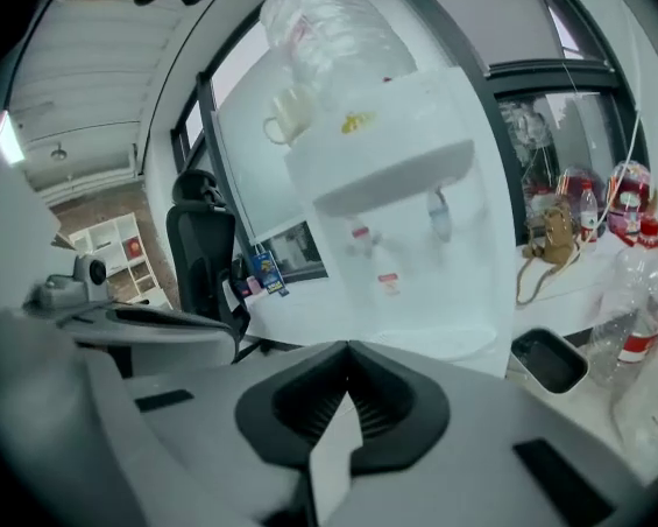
What is the depth value of the surface at <419, 211>?
[1] 0.222 m
[2] 0.117 m
[1]
The surface at <409, 100> — depth?
[1] 0.099 m
[2] 0.147 m
[3] 0.066 m
[2]
Farther one, the surface at <476, 346> or the surface at <447, 136>?
[1] the surface at <476, 346>
[2] the surface at <447, 136>
[1]
